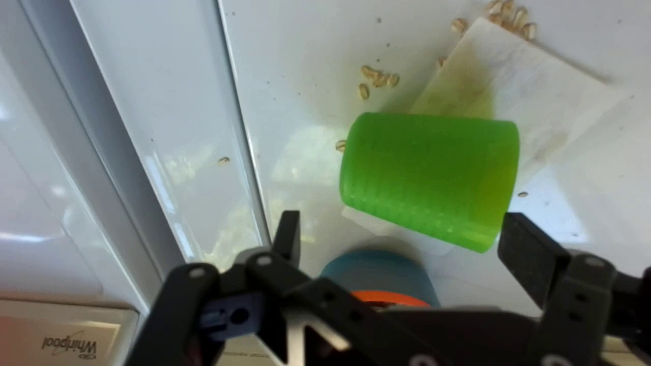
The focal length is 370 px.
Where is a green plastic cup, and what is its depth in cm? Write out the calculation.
Pixel: (430, 164)
Opposite edges: (344, 152), (512, 191)
Apparent size = √((512 − 344)² + (191 − 152)²) = 172 px
Physical size ≈ 8.3 cm
Depth = focal length × physical size / apparent size = 370 × 8.3 / 172 = 17.9 cm
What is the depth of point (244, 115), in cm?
25.1
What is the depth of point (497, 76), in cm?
21.4
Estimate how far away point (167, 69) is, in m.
0.238
